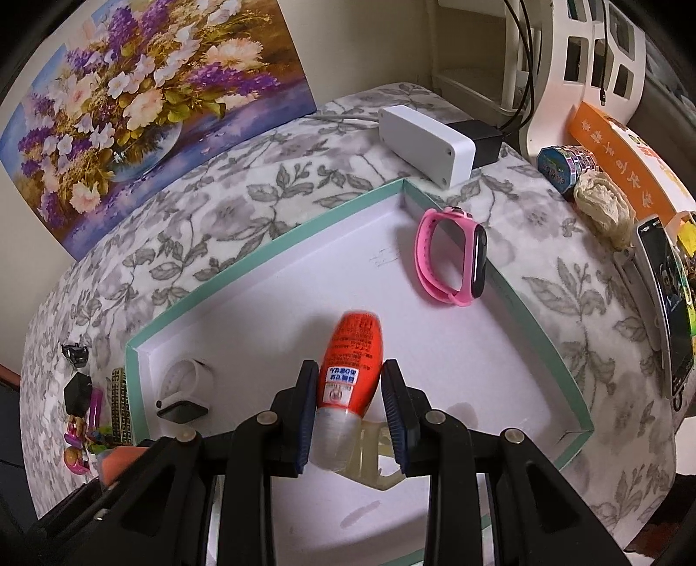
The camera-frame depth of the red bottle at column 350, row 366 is 11.1 centimeters.
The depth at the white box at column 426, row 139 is 20.0 centimeters.
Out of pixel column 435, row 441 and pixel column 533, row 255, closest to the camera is pixel column 435, row 441.
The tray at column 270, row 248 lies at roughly 19.5 centimeters from the camera.
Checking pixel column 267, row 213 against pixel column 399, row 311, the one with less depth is pixel column 399, row 311.
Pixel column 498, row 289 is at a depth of 15.3 centimeters.
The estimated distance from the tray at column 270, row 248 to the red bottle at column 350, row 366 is 12.2 centimeters.
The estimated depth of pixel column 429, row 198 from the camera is 18.0 centimeters.
